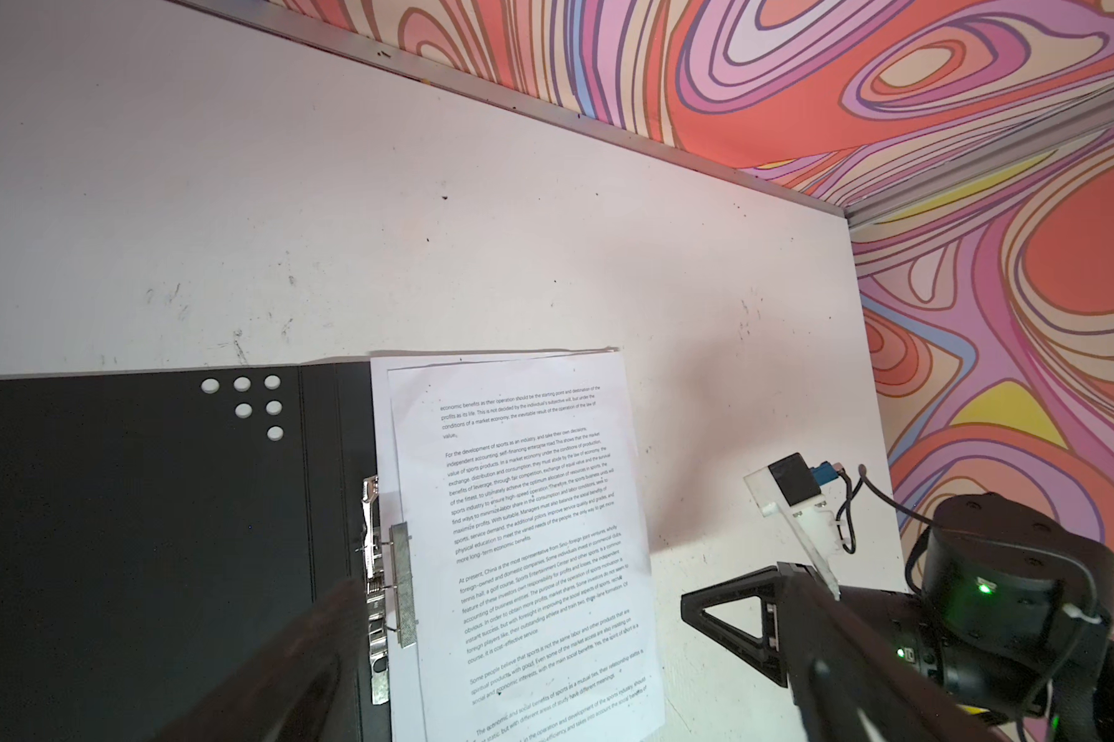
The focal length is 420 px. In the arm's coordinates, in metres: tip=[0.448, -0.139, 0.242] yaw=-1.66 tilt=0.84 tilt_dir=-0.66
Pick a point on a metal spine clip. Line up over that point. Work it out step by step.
Metal spine clip: at (373, 549)
Spot straight below the gripper: (387, 513)
Error right in the image ~ -0.008 m
Error up in the image ~ -0.020 m
Image right, in the arm's axes = (cos(yaw), sin(yaw)) = (cos(-1.66), sin(-1.66)) = (-0.089, -0.996)
Image up, in the arm's axes = (-sin(yaw), cos(yaw)) = (0.996, -0.089)
Move = error right * image right + error up * image up = -0.008 * (-0.089, -0.996) + (-0.020) * (0.996, -0.089) = (-0.019, 0.010) m
New position = tip + move = (0.448, -0.139) + (-0.019, 0.010) = (0.429, -0.129) m
Distance to move = sqrt((-0.019)**2 + 0.010**2) = 0.021 m
Already lined up (within 0.02 m)? 0.021 >= 0.02, so no
